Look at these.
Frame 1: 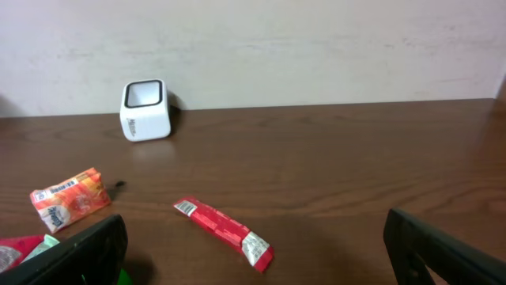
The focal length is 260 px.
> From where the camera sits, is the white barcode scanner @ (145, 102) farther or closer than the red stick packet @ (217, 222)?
farther
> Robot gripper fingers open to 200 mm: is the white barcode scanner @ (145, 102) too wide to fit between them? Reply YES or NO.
NO
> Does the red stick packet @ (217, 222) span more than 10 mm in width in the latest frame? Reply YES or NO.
YES
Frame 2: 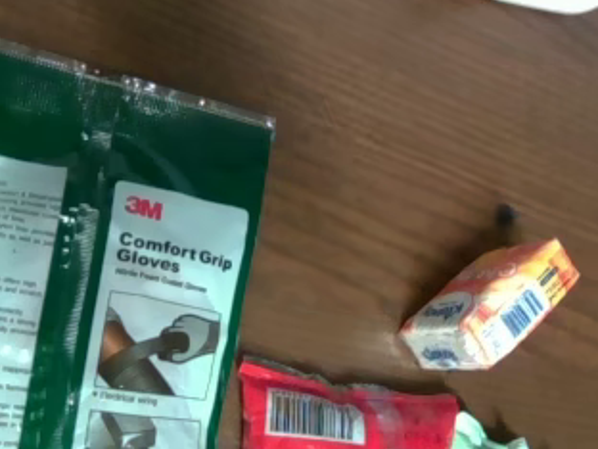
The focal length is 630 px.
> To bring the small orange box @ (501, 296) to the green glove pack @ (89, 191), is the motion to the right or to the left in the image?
left
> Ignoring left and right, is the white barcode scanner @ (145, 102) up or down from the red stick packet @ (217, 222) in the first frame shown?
up
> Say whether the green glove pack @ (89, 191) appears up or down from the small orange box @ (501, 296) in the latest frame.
up
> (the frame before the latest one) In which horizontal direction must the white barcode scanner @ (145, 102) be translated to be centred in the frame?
right
